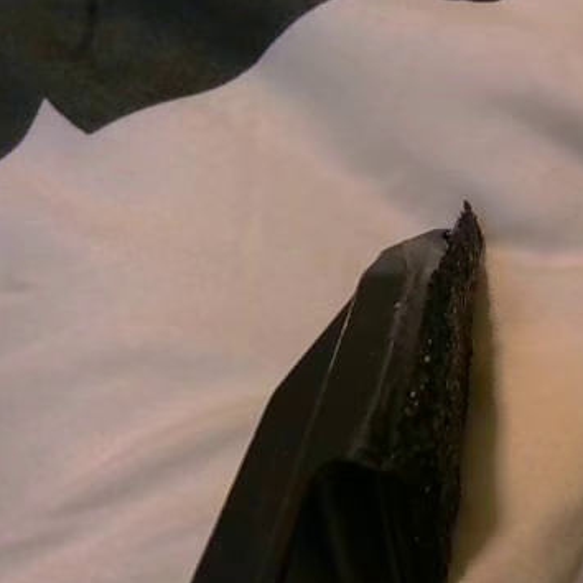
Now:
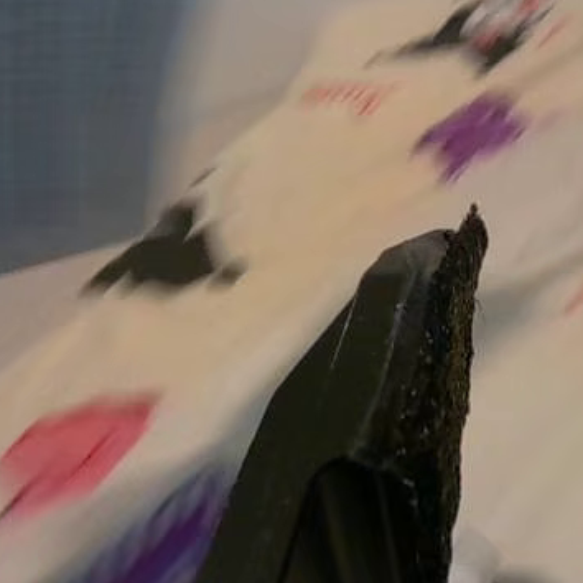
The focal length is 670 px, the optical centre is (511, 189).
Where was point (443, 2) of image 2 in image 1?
out of view
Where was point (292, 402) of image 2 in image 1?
on the gripper
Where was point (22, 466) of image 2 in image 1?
out of view
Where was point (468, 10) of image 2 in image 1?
out of view
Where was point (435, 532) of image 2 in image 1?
on the gripper
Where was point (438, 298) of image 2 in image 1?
on the gripper
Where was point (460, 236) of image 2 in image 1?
on the gripper
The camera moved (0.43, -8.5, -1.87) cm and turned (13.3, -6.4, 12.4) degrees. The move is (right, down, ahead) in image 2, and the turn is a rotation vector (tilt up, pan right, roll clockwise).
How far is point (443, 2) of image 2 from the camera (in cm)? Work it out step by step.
Match in image 1: out of view, so can't triangulate
Depth: about 84.4 cm
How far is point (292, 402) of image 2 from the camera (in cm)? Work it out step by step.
Match in image 1: it moves with the camera, so can't triangulate
Depth: about 6.8 cm
